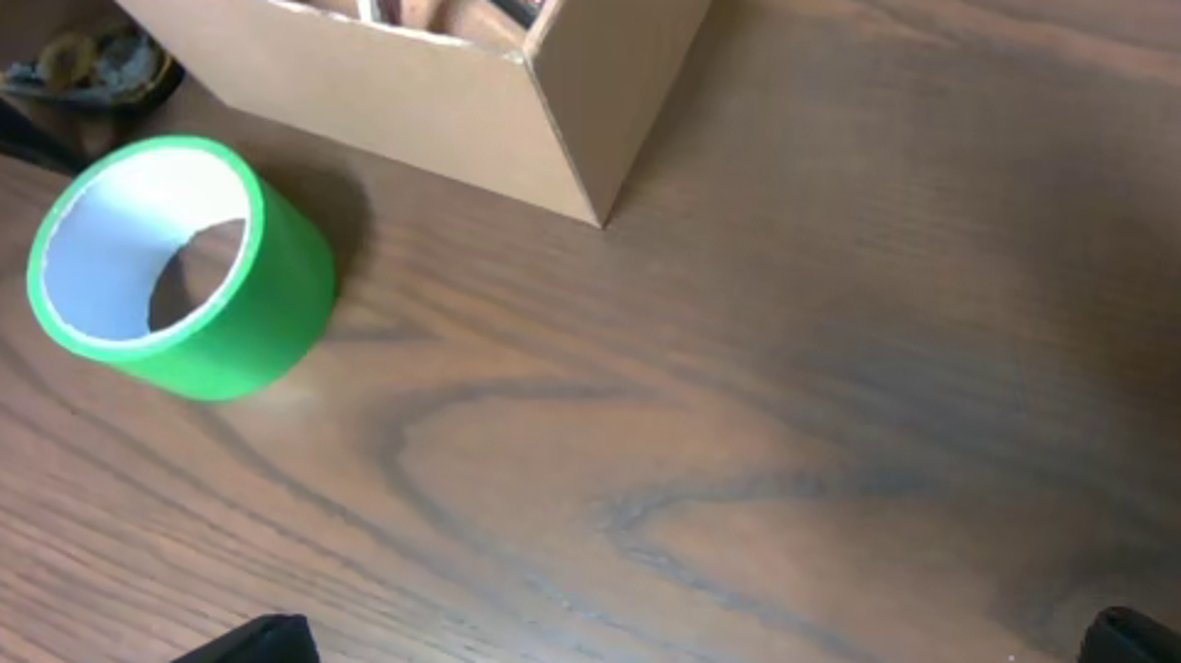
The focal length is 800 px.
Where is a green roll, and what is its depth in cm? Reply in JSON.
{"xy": [173, 185], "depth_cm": 30.7}
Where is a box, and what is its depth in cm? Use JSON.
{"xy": [521, 116], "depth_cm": 25.4}
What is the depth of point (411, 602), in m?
0.280
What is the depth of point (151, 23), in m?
0.302
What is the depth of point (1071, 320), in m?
0.287
